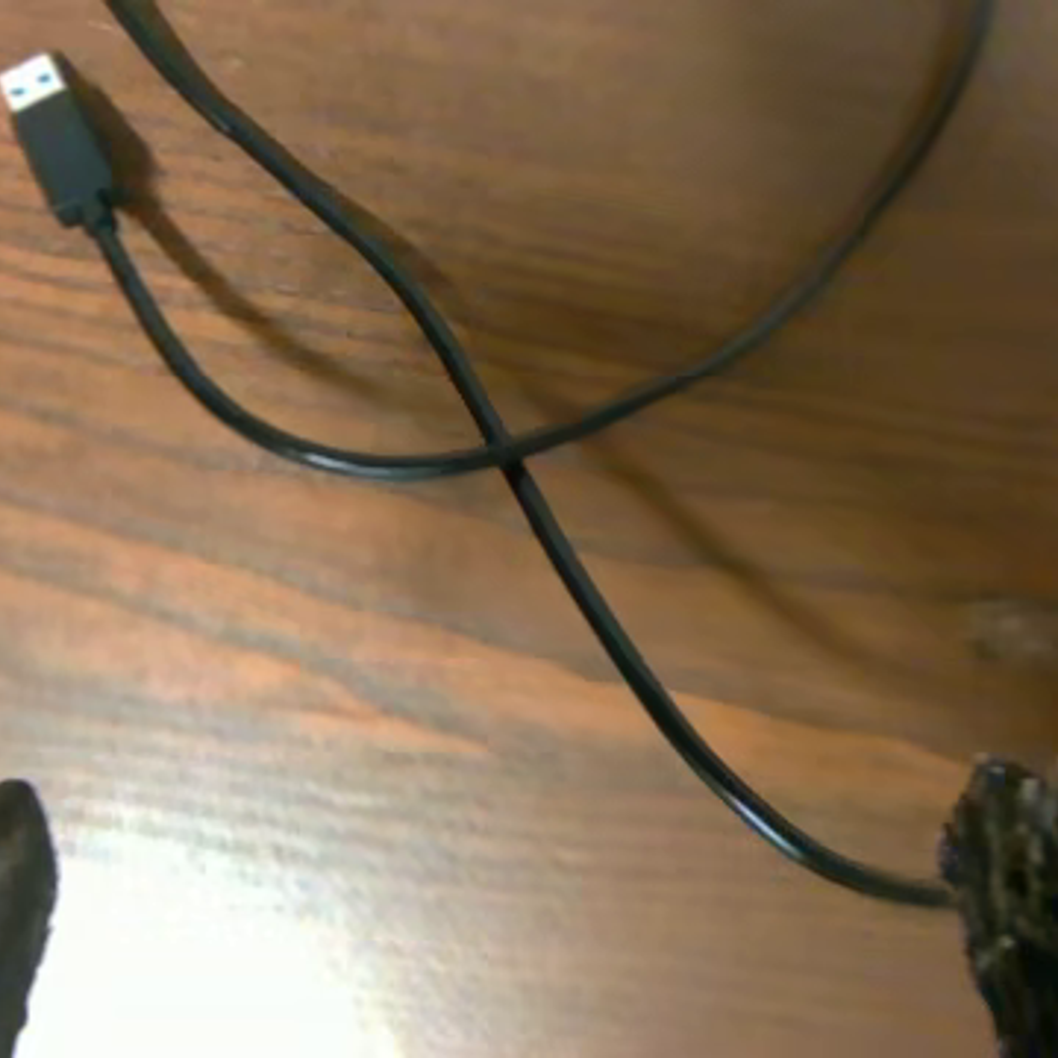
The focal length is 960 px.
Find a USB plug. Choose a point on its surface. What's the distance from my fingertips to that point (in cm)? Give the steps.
Where the fingertips would meet: at (477, 875), depth ≈ 9.5 cm
USB plug: at (60, 142), depth ≈ 19.1 cm
Forward = object depth - fingertip depth = 19.1 - 9.5 = 9.6 cm
Right of the fingertips ≈ -8.4 cm
Down from the fingertips ≈ -11.2 cm
Distance = √(forward² + right² + down²) = √(9.6² + (-8.4)² + (-11.2)²) = 17.0 cm
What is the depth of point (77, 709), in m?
0.20
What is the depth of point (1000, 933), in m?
0.09
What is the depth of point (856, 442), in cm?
20.8
